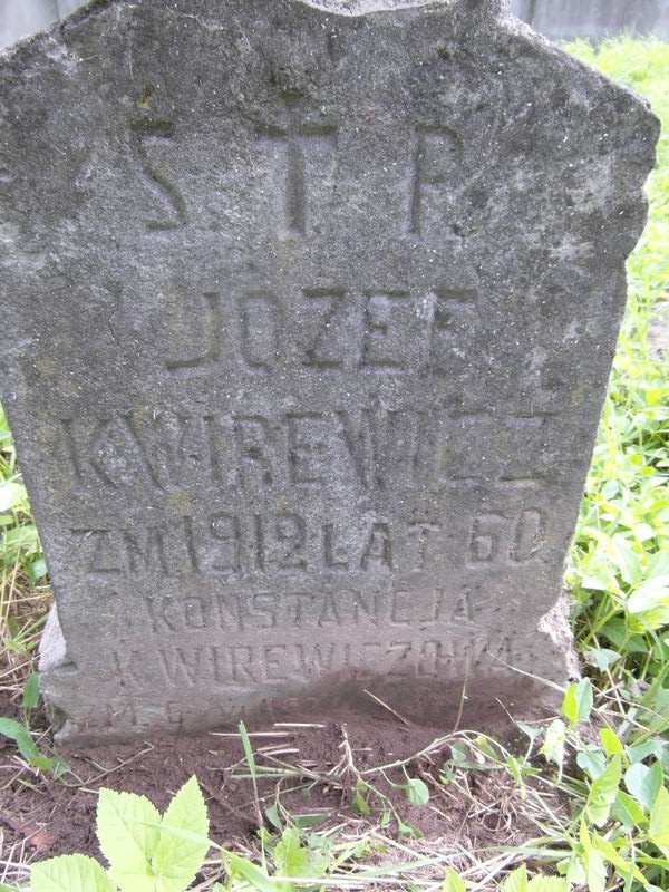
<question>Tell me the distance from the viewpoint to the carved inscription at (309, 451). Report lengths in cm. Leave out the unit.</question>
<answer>85.9</answer>
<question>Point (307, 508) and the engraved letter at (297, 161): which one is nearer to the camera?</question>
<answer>engraved letter at (297, 161)</answer>
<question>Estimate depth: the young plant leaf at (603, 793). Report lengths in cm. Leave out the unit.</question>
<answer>84.9</answer>
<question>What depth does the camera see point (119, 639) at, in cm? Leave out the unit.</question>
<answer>93.7</answer>
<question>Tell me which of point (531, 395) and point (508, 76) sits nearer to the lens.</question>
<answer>point (508, 76)</answer>
